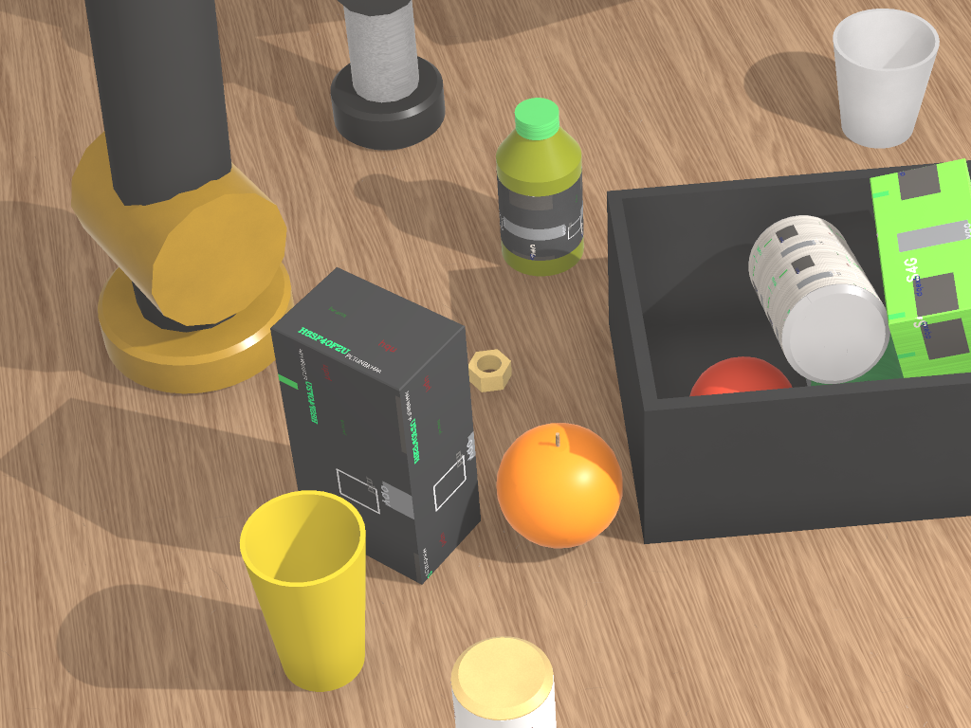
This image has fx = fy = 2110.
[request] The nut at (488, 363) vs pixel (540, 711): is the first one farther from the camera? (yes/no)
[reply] Yes
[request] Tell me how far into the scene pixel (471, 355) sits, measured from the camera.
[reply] About 4.7 feet
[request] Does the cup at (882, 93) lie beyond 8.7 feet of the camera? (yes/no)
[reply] No
